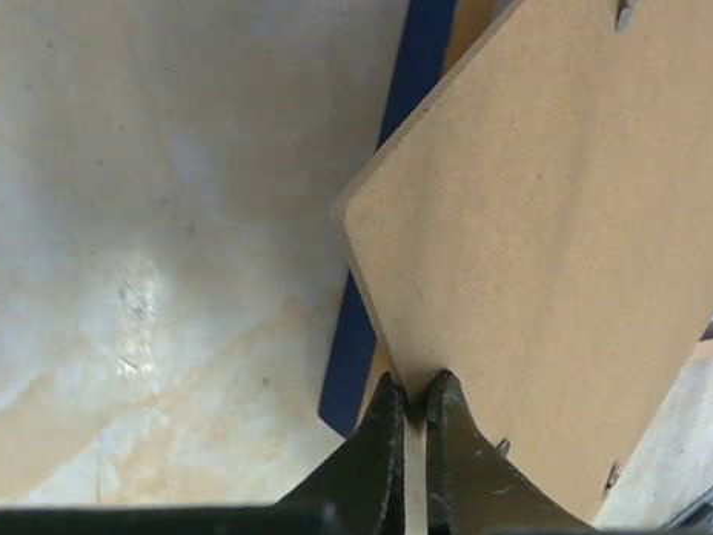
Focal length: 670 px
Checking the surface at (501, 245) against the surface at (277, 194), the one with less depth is the surface at (501, 245).
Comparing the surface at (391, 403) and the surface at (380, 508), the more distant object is the surface at (391, 403).
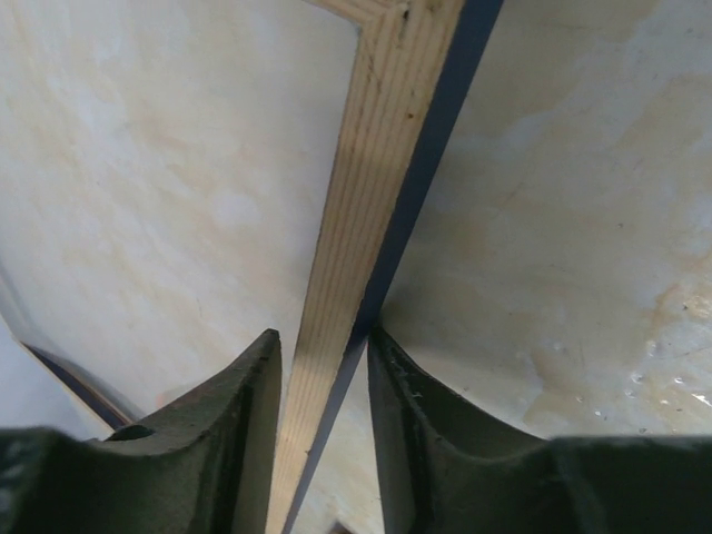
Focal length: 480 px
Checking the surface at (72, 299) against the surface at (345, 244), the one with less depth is the surface at (345, 244).
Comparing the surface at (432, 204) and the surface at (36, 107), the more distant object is the surface at (36, 107).
